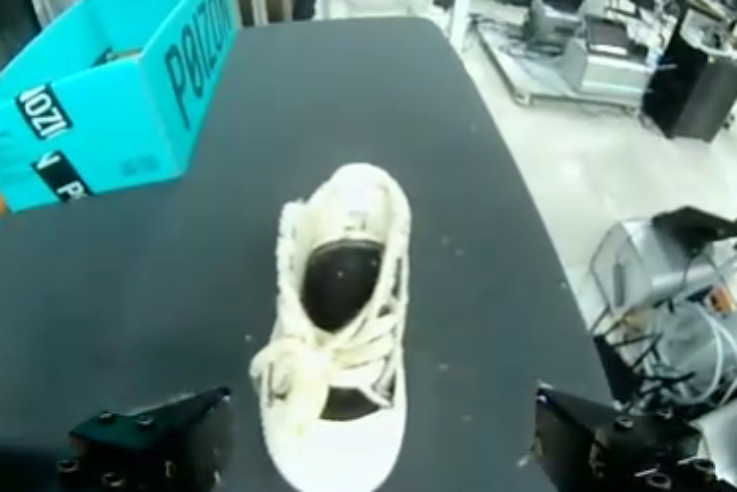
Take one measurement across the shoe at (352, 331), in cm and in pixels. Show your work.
True size: about 7.7 cm
Edges: (274, 330), (403, 333)
Size in pixels = sqrt((403 - 274)^2 + (333 - 330)^2) = 129 px
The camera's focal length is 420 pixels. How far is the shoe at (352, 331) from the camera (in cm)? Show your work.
Depth = focal length * true size / size in pixels = 420 * 7.7 / 129 = 25.1 cm
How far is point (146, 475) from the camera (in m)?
0.058
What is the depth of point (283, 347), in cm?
22.4
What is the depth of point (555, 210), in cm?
141.5
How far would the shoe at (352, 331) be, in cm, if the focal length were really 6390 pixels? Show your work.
Depth = focal length * true size / size in pixels = 6390 * 7.7 / 129 = 381.4 cm
